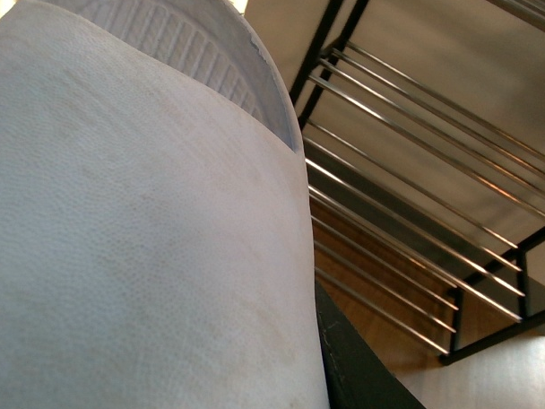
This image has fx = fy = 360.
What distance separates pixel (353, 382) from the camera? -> 61 mm
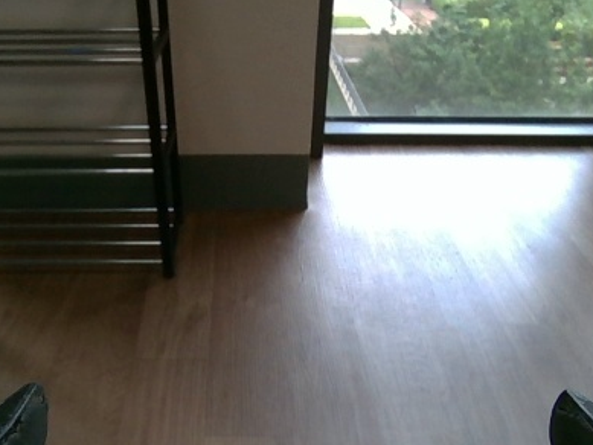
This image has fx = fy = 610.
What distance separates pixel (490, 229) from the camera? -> 1222 mm
